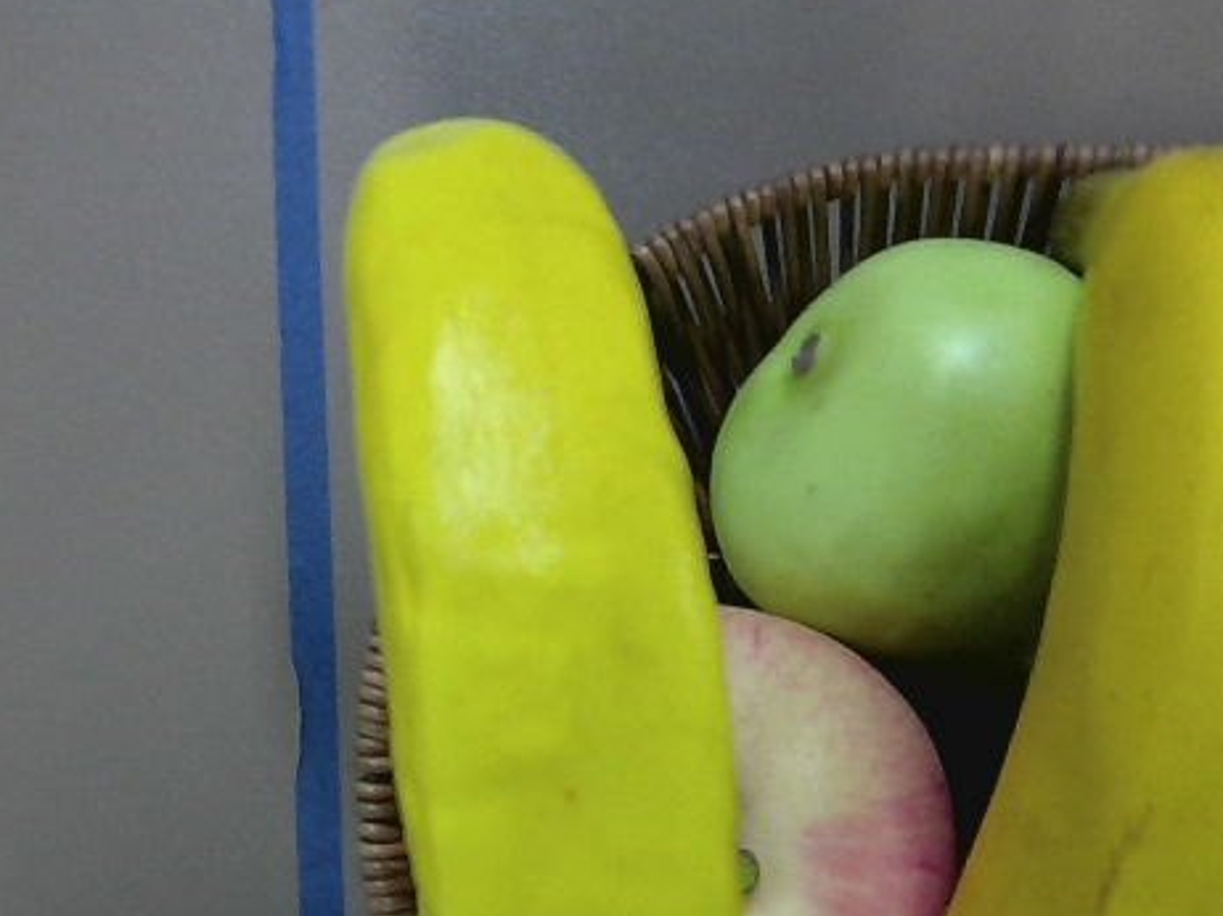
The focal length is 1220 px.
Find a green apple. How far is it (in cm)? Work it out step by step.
Pixel: (888, 475)
Opposite edges: (871, 653), (908, 245)
Size in the image = √((908 − 871)² + (653 − 245)²) = 410 px
Real size ≈ 6.7 cm
Distance = focal length × real size / size in the image = 1220 × 6.7 / 410 = 19.9 cm
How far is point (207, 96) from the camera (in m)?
0.29
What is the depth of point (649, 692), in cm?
12.6
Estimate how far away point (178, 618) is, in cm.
28.2
